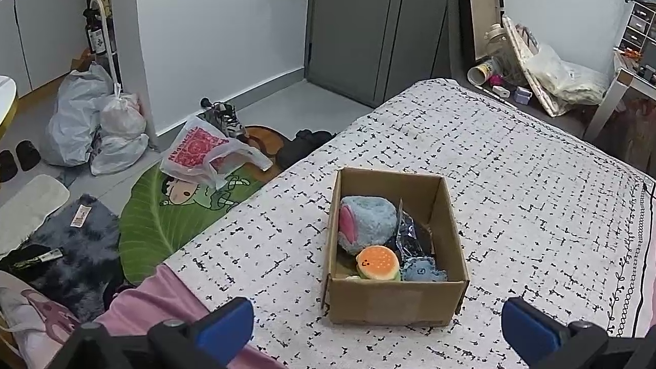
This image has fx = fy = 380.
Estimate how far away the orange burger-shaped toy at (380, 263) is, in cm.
46.0
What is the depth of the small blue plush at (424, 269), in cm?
48.0
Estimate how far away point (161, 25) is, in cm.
107.4
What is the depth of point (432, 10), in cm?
138.7
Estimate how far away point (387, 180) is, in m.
0.546
